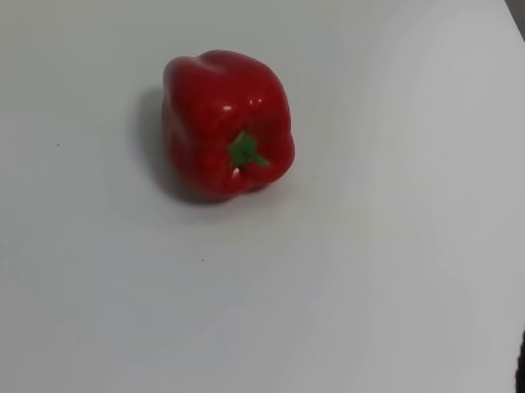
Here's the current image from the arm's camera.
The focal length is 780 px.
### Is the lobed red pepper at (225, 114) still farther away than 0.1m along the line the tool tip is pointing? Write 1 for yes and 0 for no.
1

